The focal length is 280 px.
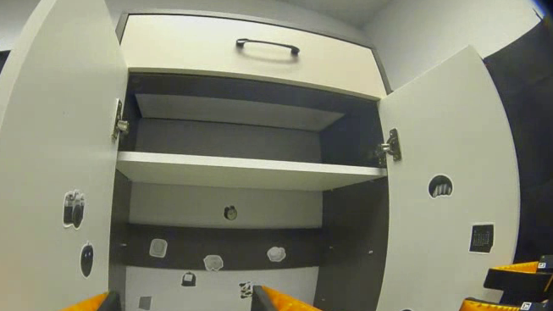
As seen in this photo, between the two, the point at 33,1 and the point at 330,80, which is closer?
the point at 330,80

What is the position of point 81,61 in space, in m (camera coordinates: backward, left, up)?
(-0.175, 0.158, 0.098)

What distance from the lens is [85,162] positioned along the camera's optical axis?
20.8 centimetres

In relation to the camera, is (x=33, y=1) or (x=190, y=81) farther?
(x=33, y=1)

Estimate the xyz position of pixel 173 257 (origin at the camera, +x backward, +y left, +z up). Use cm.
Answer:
(-50.2, 20.5, -24.6)

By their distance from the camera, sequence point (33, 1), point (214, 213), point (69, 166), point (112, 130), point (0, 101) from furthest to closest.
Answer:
point (33, 1) > point (214, 213) > point (112, 130) > point (69, 166) > point (0, 101)

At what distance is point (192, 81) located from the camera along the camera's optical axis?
0.383 meters

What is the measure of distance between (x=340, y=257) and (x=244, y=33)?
0.515 meters

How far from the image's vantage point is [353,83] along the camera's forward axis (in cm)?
45.6

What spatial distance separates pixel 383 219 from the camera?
17.11 inches

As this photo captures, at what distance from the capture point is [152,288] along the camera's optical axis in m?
0.482

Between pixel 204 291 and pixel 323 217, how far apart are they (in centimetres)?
33.4

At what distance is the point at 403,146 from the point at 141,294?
2.024ft

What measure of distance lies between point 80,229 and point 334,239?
0.500 m

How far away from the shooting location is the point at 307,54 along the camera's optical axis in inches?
17.51

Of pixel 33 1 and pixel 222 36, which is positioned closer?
pixel 222 36

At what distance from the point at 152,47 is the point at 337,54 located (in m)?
0.327

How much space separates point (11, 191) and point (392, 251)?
47.3 centimetres

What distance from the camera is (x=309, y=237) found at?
24.24 inches

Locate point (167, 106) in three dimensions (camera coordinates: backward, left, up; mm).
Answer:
(-461, 196, 106)

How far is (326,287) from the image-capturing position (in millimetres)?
538

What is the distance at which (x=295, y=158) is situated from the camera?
620 millimetres

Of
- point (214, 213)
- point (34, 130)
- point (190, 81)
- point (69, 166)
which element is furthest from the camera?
point (214, 213)
